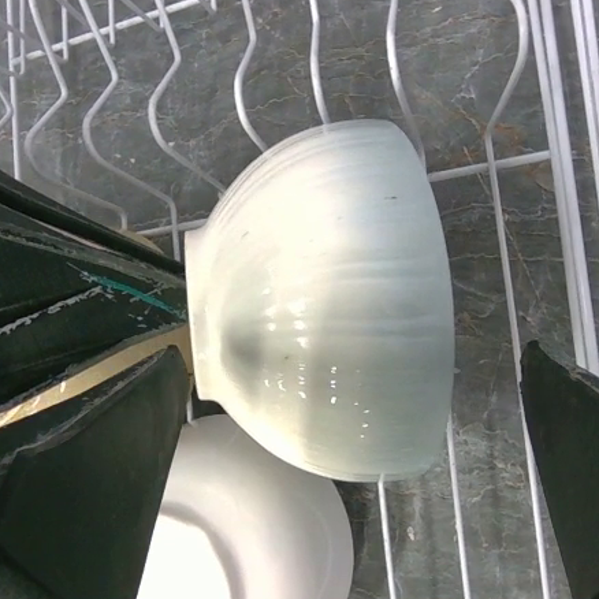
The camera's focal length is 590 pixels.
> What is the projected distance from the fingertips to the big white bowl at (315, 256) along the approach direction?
2.6 centimeters along the approach axis.
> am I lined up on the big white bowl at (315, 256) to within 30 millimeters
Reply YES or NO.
YES
